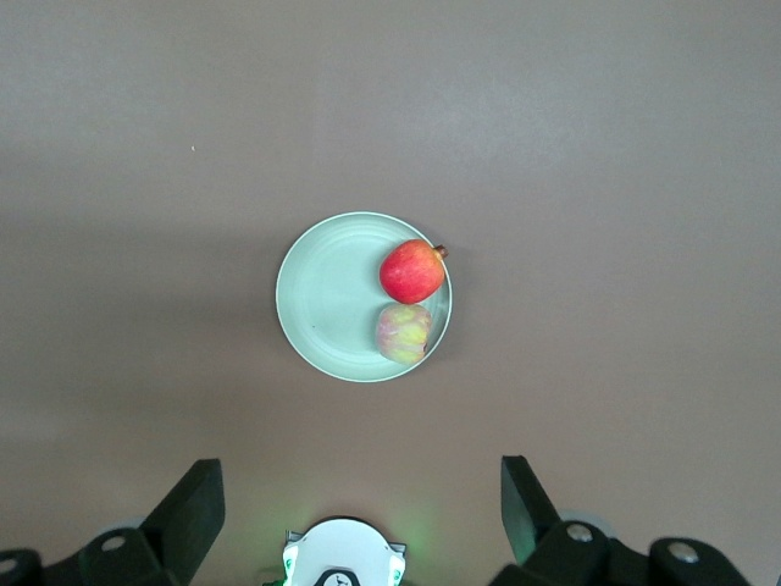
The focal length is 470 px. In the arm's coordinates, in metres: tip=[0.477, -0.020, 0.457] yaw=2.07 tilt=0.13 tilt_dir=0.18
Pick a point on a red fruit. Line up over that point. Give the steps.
Red fruit: pixel (413, 269)
Going straight down, the gripper lands at: (394, 266)
Gap right in the image: about 0.021 m
Gap up in the image: about -0.001 m
Image right, in the arm's axes = (cos(yaw), sin(yaw)) = (cos(2.07), sin(2.07)) = (-0.479, 0.878)
Image up, in the arm's axes = (-sin(yaw), cos(yaw)) = (-0.878, -0.479)
Move = gap right * image right + gap up * image up = 0.021 * (-0.479, 0.878) + (-0.001) * (-0.878, -0.479) = (-0.009, 0.019) m
New position = tip + move = (0.477, -0.020) + (-0.009, 0.019) = (0.468, -0.001) m
Distance to move = sqrt((-0.009)^2 + 0.019^2) = 0.021 m
Lined up before moving (within 0.02 m)? 0.021 >= 0.02, so no
